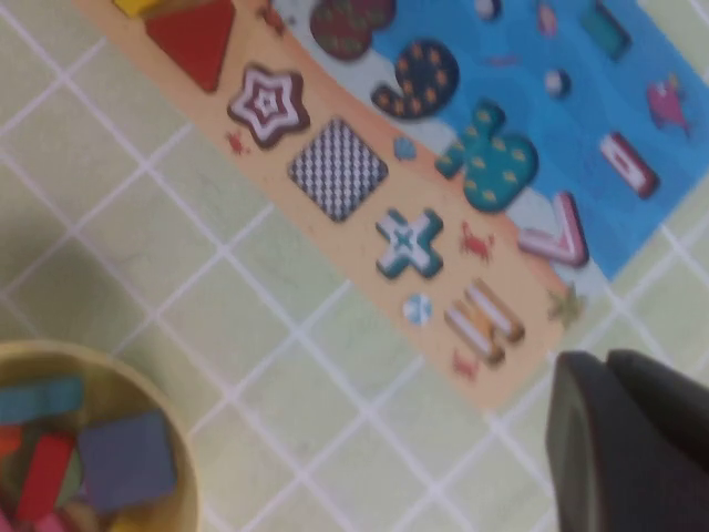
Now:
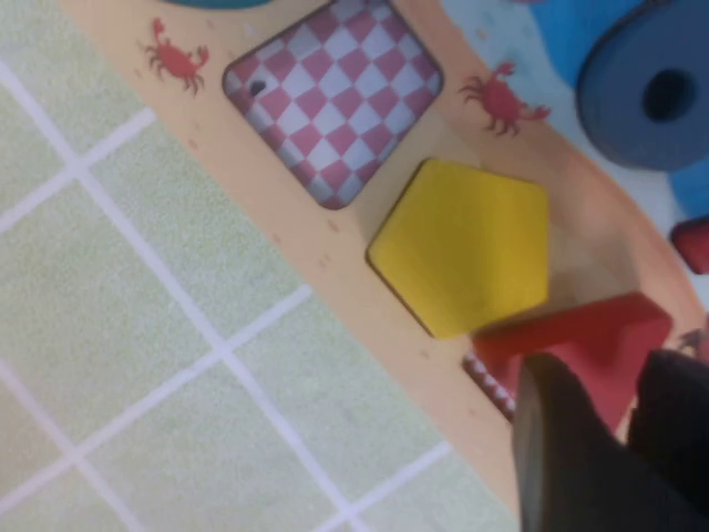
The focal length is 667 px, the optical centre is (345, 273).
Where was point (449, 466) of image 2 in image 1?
[193, 134]
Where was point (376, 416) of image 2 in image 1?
[150, 110]
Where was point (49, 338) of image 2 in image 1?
out of view
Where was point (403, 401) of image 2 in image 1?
[164, 101]
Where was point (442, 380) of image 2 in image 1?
[182, 87]
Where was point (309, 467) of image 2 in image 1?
[119, 141]
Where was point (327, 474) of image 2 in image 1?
[129, 145]
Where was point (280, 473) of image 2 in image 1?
[104, 146]
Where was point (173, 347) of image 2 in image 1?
[38, 81]
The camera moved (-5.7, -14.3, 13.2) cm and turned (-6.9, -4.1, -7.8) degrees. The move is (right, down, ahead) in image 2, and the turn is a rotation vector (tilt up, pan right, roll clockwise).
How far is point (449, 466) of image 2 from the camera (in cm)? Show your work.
Match in image 1: (193, 134)
Lens distortion: small
Corrected for the turn = (193, 134) rotated by (6.9, 4.1, 7.8) degrees = (264, 33)
Shift in y = 33 - 466 = -433 px
Pixels from centre = 33 - 273 = -240 px
Depth = (focal length * move down - pixels from centre * move ahead) / shift = (667 * (-14.3) - (-240) * 13.2) / (-433) = (-9538.1 - (-3168)) / (-433) = -6370.1 / (-433) = 14.7 cm
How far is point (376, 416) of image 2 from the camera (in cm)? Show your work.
Match in image 1: (150, 110)
Lens distortion: small
Corrected for the turn = (150, 110) rotated by (6.9, 4.1, 7.8) degrees = (224, 3)
Shift in y = 3 - 416 = -413 px
Pixels from centre = 3 - 273 = -270 px
Depth = (focal length * move down - pixels from centre * move ahead) / shift = (667 * (-14.3) - (-270) * 13.2) / (-413) = (-9538.1 - (-3564)) / (-413) = -5974.1 / (-413) = 14.5 cm
